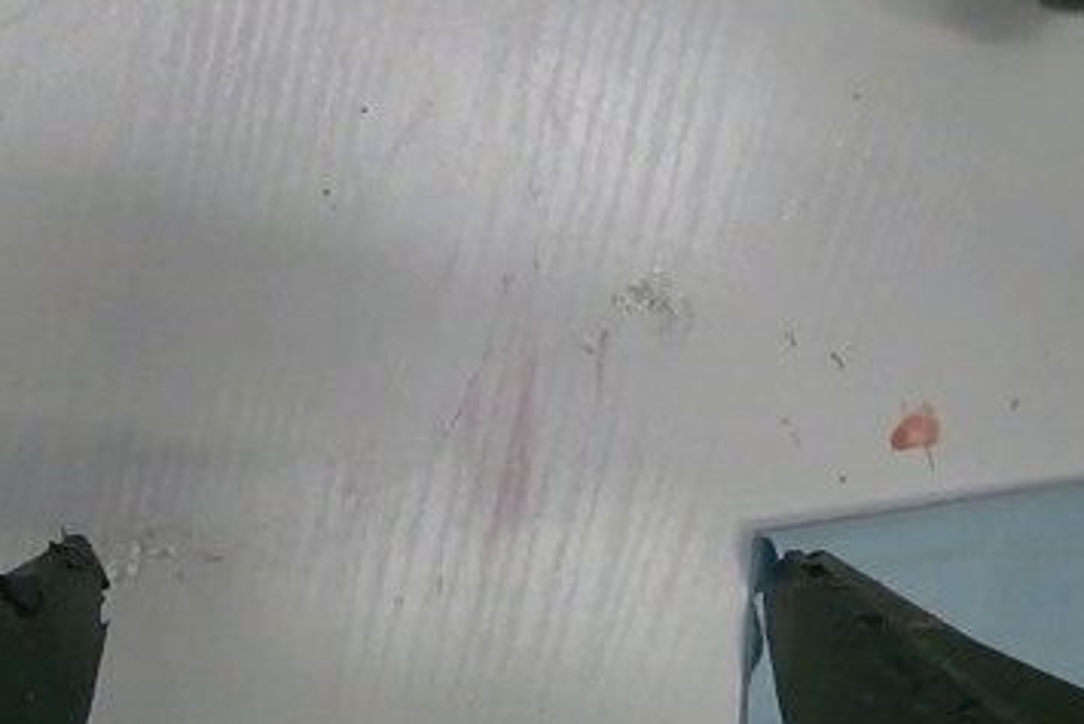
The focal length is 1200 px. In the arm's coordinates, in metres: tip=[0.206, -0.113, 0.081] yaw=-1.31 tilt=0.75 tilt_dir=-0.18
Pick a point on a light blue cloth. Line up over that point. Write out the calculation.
Light blue cloth: at (1076, 575)
Where the gripper would land: (308, 461)
Error right in the image ≈ 0.188 m
Error up in the image ≈ -0.046 m
Image right, in the arm's axes = (cos(yaw), sin(yaw)) = (cos(-1.31), sin(-1.31)) = (0.258, -0.966)
Image up, in the arm's axes = (-sin(yaw), cos(yaw)) = (0.966, 0.258)
Move = error right × image right + error up × image up = 0.188 × (0.258, -0.966) + (-0.046) × (0.966, 0.258) = (0.004, -0.193) m
Goal = tip + move = (0.206, -0.113) + (0.004, -0.193) = (0.210, -0.306) m
Length of the move = √(0.004² + (-0.193)²) = 0.193 m
Lined up already (within 0.02 m)? 0.193 ≥ 0.02, so no
